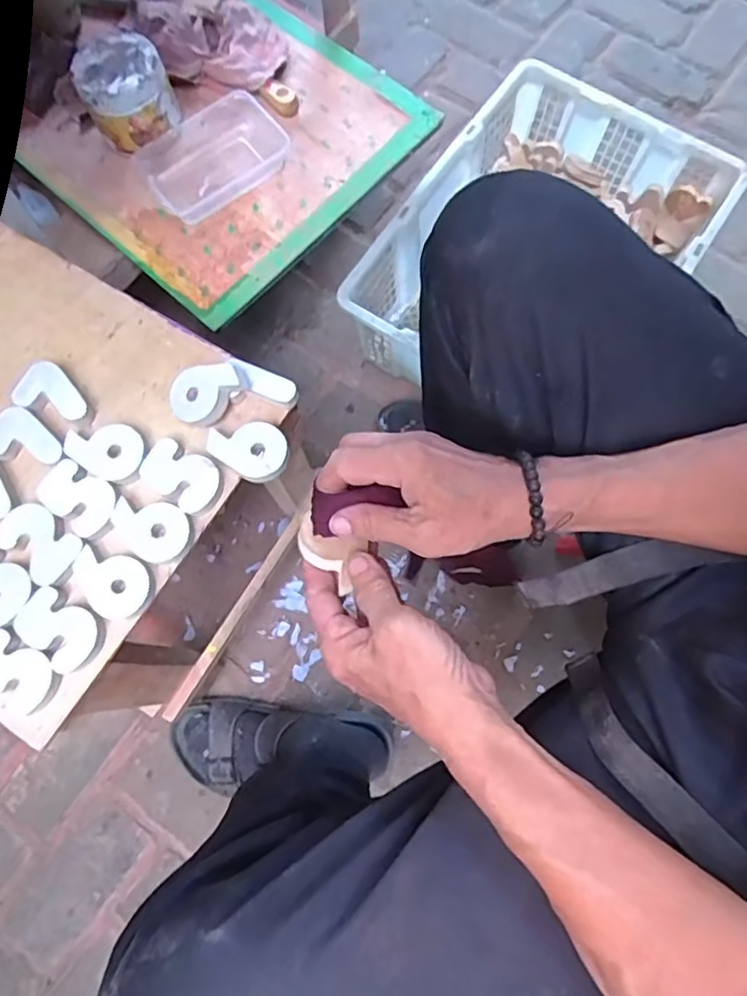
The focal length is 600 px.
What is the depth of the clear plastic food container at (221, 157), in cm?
72.3
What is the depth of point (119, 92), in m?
0.680
